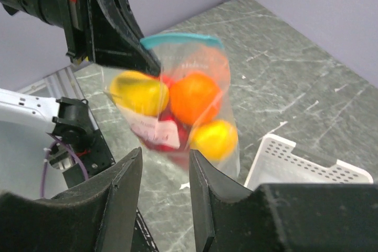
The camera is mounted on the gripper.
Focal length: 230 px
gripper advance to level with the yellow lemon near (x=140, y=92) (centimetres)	15.0
